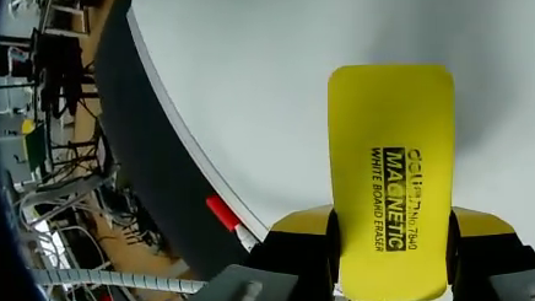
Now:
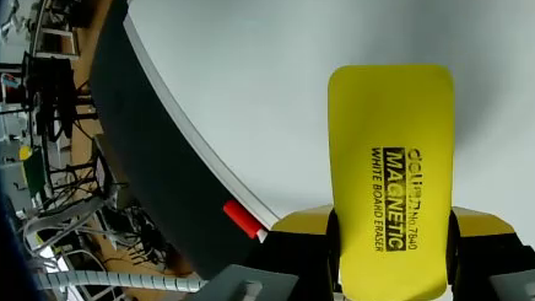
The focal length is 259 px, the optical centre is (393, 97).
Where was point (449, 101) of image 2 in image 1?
moved
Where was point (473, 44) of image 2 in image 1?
[477, 58]
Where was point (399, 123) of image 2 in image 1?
moved
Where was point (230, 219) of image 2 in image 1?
[211, 212]
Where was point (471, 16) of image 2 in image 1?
[478, 28]
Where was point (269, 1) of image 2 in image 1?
out of view
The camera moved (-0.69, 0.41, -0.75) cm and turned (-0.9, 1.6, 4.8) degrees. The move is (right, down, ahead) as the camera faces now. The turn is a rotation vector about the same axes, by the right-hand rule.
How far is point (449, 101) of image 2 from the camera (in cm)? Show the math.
Match in image 1: it moved, so can't triangulate
Estimated depth ≈ 9.3 cm
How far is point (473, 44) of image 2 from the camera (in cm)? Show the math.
Match in image 1: (477, 58)
Lens distortion: small
Without the rotation = (477, 58) rotated by (0.9, -1.6, -4.8) degrees = (466, 48)
Disparity in x = 466 - 473 = -7 px, too small to triangulate
Estimated depth ≈ 16.8 cm
